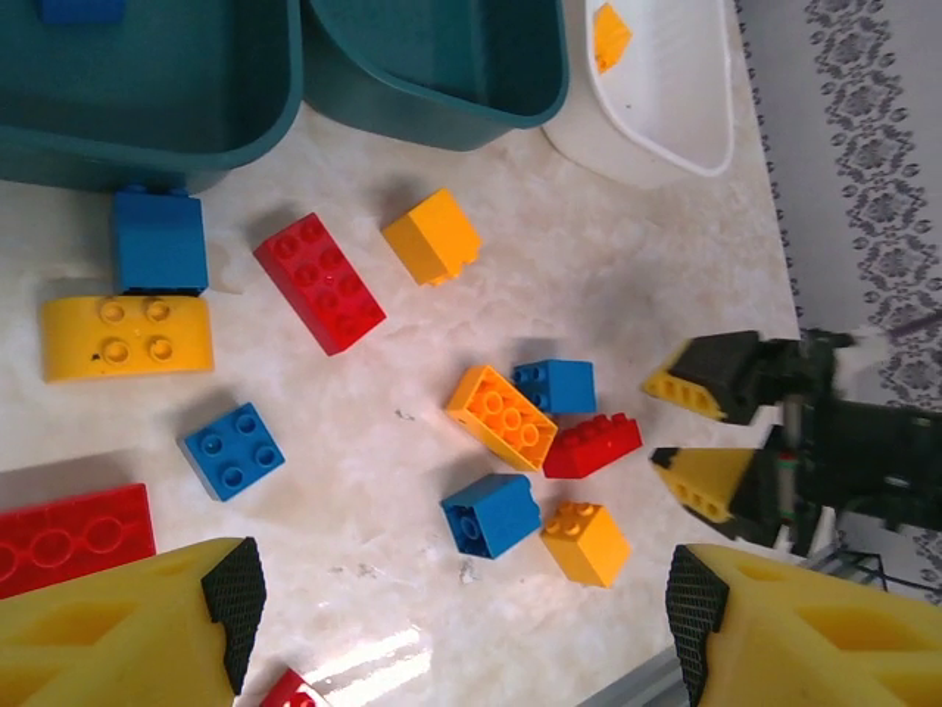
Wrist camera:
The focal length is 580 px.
- From the camera's view, which side of the orange lego at x=486, y=404 should you push, left or right, to slide it toward the blue brick at x=233, y=452?
- right
- When pixel columns are numbered from the left, which object has the smaller column index, the orange lego at x=486, y=404 or the blue brick at x=233, y=452?
- the blue brick
- Pulling a blind down over this picture from the top, which disappears first: the blue lego at x=492, y=514 or the orange lego at x=486, y=404?
- the orange lego
